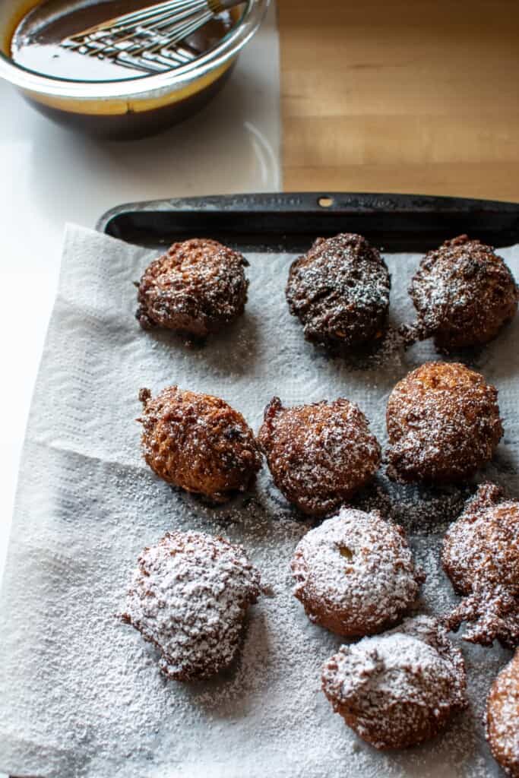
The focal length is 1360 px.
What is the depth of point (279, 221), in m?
0.658
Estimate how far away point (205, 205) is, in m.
0.657
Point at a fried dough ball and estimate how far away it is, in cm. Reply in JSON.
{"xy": [191, 602], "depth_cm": 51.9}
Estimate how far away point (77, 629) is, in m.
0.533
